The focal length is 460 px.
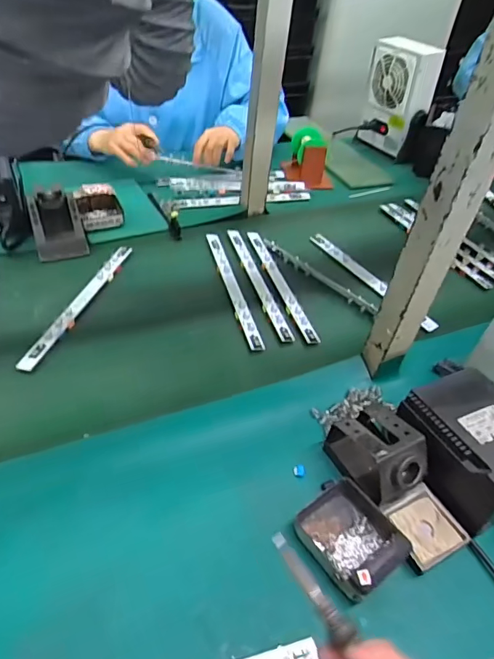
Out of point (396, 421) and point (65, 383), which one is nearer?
point (396, 421)

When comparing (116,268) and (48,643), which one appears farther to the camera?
(116,268)

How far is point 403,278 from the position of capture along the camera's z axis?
0.521 meters

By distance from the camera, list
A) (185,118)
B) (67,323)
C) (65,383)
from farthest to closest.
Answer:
(185,118) → (67,323) → (65,383)

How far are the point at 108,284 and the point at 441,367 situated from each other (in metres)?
0.509

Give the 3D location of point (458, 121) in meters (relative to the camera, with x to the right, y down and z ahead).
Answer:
(0.190, -0.187, 0.410)

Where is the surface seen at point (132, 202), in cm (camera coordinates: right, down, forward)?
(-22.3, -24.6, 88.6)

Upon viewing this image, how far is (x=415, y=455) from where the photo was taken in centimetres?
47.6

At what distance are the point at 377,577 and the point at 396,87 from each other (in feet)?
3.452

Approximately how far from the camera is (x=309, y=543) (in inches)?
17.45

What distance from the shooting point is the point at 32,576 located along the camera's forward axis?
1.439 ft

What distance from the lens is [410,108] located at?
3.464ft

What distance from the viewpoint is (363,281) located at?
2.560ft

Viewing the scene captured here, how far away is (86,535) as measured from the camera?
458 mm

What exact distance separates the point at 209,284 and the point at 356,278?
10.12 inches

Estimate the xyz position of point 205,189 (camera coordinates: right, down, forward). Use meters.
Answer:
(-0.086, -0.289, 0.941)

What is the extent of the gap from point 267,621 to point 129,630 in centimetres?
13.0

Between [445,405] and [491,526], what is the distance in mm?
132

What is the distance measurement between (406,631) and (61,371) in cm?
47.7

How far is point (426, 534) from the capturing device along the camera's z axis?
0.467 metres

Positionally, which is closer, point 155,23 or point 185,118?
point 155,23

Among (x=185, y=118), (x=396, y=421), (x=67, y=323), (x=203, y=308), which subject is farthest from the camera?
(x=185, y=118)

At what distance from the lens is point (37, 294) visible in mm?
687
